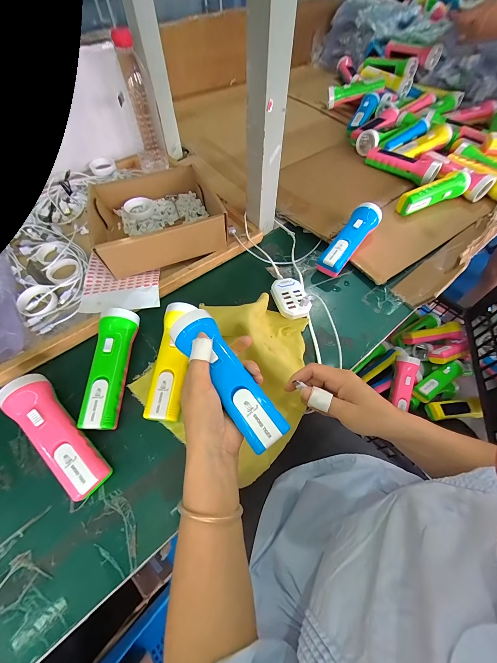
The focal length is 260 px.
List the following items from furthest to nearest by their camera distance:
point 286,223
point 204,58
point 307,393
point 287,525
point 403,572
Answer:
point 204,58
point 286,223
point 287,525
point 307,393
point 403,572

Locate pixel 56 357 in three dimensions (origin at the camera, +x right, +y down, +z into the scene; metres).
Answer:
(-0.280, 0.038, 0.385)

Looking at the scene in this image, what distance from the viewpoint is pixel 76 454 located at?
11.77 inches

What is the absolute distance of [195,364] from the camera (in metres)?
0.255

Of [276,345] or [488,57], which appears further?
[488,57]

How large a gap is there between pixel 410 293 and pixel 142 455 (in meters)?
0.491

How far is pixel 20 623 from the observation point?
0.842 ft

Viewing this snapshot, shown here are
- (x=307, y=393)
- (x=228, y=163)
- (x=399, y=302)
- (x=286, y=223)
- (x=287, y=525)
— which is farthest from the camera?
(x=228, y=163)

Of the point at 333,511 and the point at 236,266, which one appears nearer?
the point at 333,511

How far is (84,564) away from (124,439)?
123mm

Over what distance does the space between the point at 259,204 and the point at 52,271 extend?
37.8 centimetres

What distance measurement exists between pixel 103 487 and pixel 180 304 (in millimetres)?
244

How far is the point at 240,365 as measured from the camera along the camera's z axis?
281 millimetres

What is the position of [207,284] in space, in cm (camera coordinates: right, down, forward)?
(-7.5, -8.6, 48.1)

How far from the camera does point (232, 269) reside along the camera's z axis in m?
0.489

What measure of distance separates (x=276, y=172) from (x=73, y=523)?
560mm

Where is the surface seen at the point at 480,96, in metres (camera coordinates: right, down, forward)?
(0.646, -0.653, 0.736)

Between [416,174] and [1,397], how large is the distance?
2.766 feet

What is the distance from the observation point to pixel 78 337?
0.391 meters

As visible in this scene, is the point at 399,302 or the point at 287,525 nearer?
the point at 287,525

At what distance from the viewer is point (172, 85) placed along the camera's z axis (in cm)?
86.8

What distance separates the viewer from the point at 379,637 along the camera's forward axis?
162 millimetres

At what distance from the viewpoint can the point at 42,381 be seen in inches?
13.39
